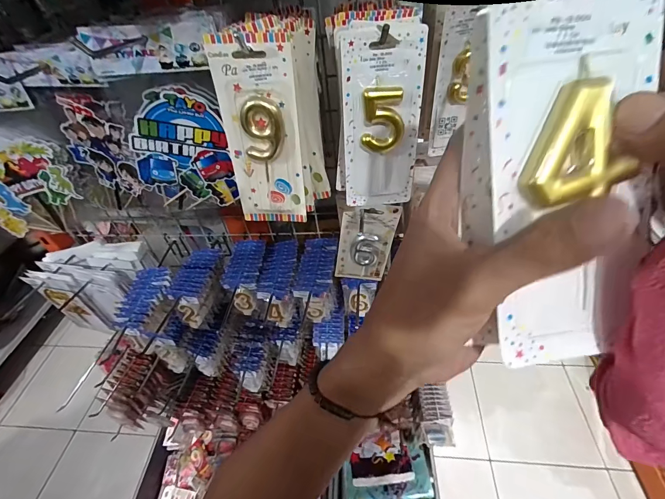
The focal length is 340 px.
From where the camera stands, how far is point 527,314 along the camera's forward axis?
155mm

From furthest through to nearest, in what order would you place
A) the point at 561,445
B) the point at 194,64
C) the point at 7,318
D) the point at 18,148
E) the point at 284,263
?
the point at 7,318 → the point at 561,445 → the point at 284,263 → the point at 18,148 → the point at 194,64

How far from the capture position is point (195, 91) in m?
0.37

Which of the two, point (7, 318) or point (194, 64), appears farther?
point (7, 318)

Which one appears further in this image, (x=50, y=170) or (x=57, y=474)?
(x=57, y=474)

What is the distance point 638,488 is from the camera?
3.656ft

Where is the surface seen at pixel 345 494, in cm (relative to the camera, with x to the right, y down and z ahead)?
(3.6, 70.4, 97.9)

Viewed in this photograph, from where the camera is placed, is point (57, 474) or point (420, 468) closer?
point (420, 468)

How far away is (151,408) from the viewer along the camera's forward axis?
873 mm

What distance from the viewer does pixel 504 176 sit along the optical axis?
5.62 inches

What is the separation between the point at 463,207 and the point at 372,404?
12.0 centimetres

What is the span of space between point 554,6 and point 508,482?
148.4 centimetres

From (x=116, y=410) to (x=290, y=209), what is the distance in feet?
2.37

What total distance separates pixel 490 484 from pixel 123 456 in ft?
5.27

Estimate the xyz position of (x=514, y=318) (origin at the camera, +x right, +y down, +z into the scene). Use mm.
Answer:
(83, 31, 154)

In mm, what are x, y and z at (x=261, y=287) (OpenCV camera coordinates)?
(-128, 68, 614)

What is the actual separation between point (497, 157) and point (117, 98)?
403 millimetres

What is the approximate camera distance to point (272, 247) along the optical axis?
706 mm

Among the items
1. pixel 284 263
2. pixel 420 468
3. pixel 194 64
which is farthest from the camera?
pixel 420 468

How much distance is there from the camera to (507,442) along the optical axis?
128.4 centimetres

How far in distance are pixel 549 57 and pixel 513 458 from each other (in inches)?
58.76

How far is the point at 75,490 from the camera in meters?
1.44

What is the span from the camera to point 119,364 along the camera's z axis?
2.677ft
